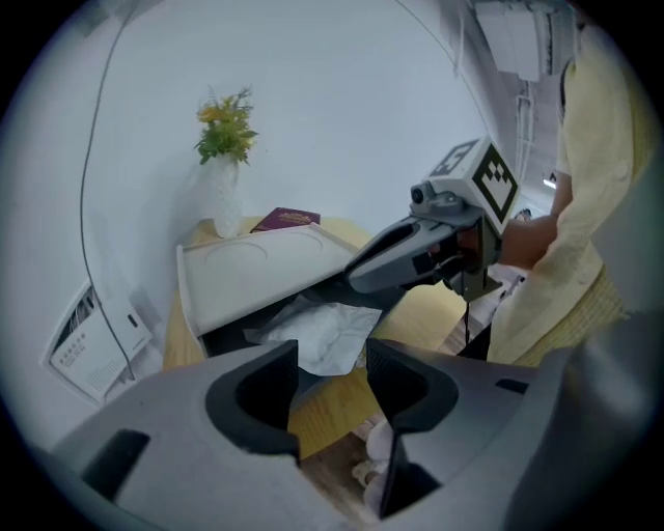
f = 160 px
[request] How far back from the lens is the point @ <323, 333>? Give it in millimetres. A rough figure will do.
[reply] 143 mm
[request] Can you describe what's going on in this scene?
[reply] A small wooden table against a pale wall holds a vase of flowers, a dark red book-like item, and a light-coloured tray or lid over a dark container with crumpled white material in it. A person in a pale yellow top stands on the right, next to a second gripper with a patterned marker cube on it. The jaws of the camera's own gripper are in the foreground.
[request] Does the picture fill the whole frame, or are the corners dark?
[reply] The corners are dark because the wide, fisheye-like view is cut off by a rounded black border.
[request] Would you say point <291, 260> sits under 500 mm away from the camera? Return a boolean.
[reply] true
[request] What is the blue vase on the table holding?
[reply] The vase is white, not blue, and it holds yellow flowers with green leaves.
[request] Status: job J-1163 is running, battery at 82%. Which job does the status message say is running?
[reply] Job J-1163
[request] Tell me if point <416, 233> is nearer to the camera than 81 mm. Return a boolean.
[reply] false
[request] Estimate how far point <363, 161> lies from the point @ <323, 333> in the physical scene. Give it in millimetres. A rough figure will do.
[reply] 720 mm
